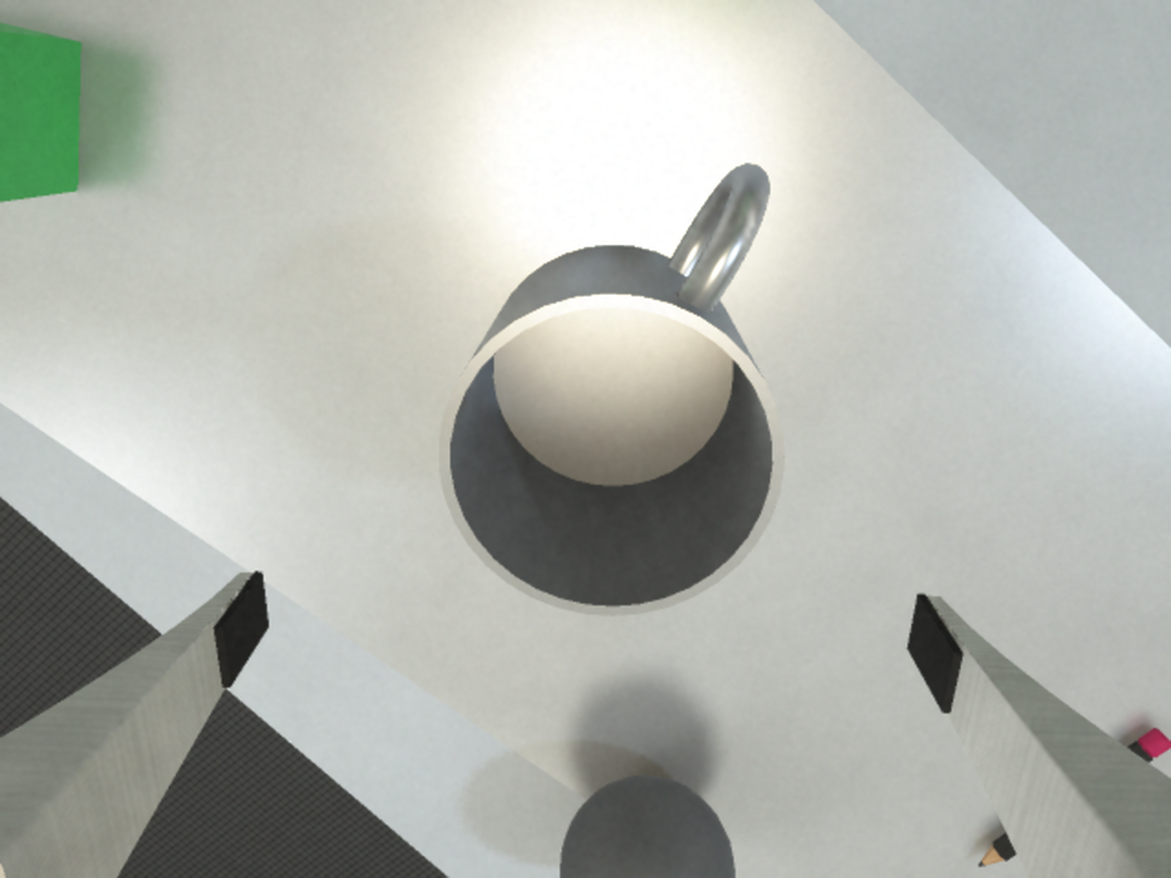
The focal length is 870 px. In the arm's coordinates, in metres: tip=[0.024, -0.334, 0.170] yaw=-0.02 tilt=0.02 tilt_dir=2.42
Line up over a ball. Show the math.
Ball: at (646, 833)
Where the gripper would land: (604, 356)
Offset right in the image: about 0.022 m
Offset up in the image: about -0.163 m
Image right, in the arm's axes = (cos(yaw), sin(yaw)) = (cos(-0.02), sin(-0.02)) = (1.000, -0.020)
Image up, in the arm's axes = (-sin(yaw), cos(yaw)) = (0.020, 1.000)
Move = offset right * image right + offset up * image up = 0.022 * (1.000, -0.020) + (-0.163) * (0.020, 1.000) = (0.019, -0.163) m
New position = tip + move = (0.024, -0.334) + (0.019, -0.163) = (0.043, -0.497) m
Length of the move = sqrt(0.019^2 + (-0.163)^2) = 0.164 m
Lined up before the move (within 0.02 m)? 0.164 >= 0.02, so no
